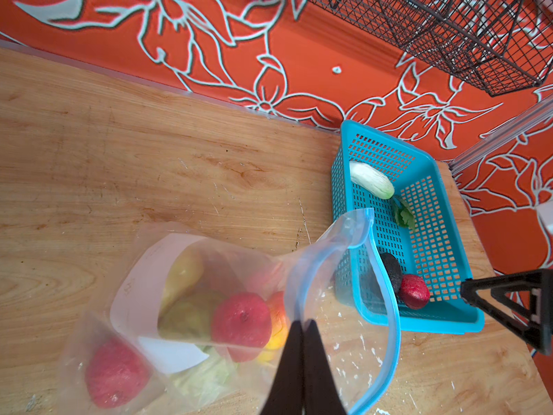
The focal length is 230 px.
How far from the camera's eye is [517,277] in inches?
7.87

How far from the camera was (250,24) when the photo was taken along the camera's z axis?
0.402 m

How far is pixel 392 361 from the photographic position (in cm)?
12.0

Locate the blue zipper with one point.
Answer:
(391, 315)

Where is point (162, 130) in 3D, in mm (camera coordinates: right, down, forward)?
(-198, -128, 433)

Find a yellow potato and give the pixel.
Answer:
[183, 273]

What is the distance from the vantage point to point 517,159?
602mm

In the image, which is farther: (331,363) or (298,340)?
(331,363)

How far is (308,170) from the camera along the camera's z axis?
0.509 meters

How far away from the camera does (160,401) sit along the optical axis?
0.933ft

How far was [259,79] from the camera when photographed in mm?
491

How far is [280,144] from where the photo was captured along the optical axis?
1.681 ft

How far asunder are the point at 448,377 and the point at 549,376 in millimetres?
380

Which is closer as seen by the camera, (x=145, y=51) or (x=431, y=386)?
(x=431, y=386)

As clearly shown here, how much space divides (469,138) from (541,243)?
331 millimetres

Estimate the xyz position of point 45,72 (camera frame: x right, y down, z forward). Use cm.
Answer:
(-36.6, -20.3, 40.8)

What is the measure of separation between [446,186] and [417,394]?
1.787 feet

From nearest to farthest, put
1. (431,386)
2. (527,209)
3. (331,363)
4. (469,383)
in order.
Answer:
(331,363) < (431,386) < (469,383) < (527,209)

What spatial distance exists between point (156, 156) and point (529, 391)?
868 millimetres
